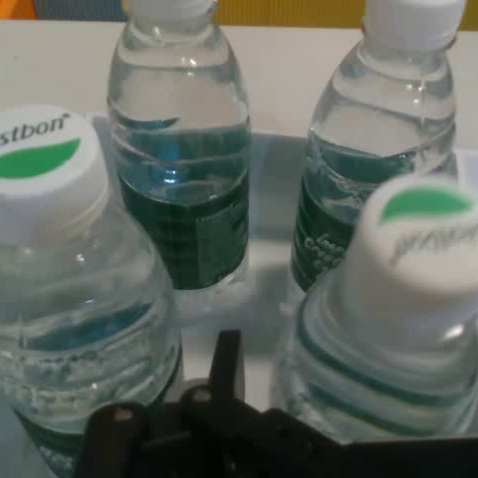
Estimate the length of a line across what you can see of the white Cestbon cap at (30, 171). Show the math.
Actual size ≈ 3.4 cm
Edge pixels: (15, 109), (49, 243)
Apparent size = √((49 − 15)² + (243 − 109)²) = 138 px
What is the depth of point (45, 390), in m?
0.17
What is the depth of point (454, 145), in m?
0.43
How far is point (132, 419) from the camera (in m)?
0.12
